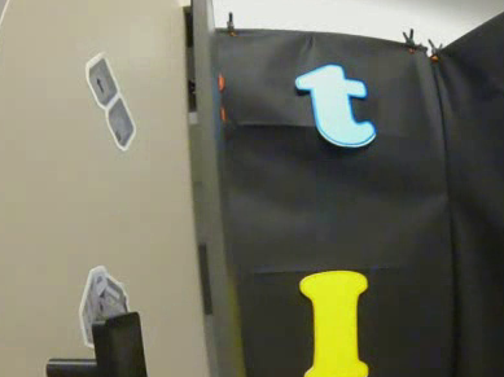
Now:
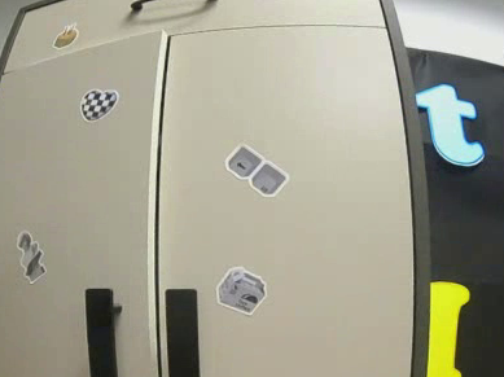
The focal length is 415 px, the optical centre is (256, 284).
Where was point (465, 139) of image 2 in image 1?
[354, 119]
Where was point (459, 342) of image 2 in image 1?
[360, 333]
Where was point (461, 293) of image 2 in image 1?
[358, 281]
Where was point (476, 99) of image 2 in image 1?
[367, 77]
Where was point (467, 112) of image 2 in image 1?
[356, 91]
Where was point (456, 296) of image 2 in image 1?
[351, 284]
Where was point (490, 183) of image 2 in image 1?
[384, 163]
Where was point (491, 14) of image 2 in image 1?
out of view
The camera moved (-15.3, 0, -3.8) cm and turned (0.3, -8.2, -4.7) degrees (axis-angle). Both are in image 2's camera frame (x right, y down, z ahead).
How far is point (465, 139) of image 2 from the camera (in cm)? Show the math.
Same point in image 1: (354, 119)
Lens distortion: too large to triangulate
Estimated depth ≈ 103.9 cm
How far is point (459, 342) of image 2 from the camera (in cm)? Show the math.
Same point in image 1: (360, 333)
Lens distortion: too large to triangulate
Estimated depth ≈ 103.8 cm
